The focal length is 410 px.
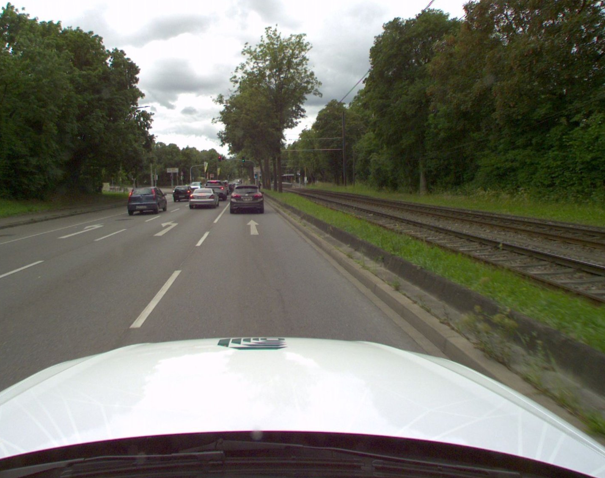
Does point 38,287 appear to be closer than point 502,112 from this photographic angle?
Yes

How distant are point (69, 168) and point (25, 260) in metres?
29.0

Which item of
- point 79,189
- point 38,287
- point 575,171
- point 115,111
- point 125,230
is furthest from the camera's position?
point 79,189

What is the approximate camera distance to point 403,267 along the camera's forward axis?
6.32m

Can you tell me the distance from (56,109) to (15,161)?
4.91 metres

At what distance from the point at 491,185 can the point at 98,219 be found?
22875 millimetres

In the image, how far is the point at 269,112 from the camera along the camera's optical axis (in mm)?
36871

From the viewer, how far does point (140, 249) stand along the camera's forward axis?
9699 millimetres

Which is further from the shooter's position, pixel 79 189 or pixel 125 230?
pixel 79 189

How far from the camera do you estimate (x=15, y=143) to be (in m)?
21.7

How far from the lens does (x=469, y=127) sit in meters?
31.8

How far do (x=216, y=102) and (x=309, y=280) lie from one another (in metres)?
34.1

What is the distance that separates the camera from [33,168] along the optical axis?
77.4 feet

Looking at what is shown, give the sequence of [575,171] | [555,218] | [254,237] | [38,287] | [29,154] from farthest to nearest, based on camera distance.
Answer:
[29,154] → [575,171] → [555,218] → [254,237] → [38,287]

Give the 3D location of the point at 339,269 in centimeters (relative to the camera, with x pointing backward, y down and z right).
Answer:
(-760, 51, 60)

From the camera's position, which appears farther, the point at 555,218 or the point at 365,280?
the point at 555,218

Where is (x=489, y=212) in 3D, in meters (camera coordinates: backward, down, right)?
(-19.57, -1.28, 8.08)

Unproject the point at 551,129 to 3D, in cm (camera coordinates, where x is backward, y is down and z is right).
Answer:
(-2065, -520, 1151)

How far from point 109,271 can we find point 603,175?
19.0 m

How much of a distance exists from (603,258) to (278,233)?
7.64 metres

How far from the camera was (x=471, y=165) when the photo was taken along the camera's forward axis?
1192 inches

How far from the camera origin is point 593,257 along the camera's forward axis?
9.38 meters

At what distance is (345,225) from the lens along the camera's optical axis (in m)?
11.5
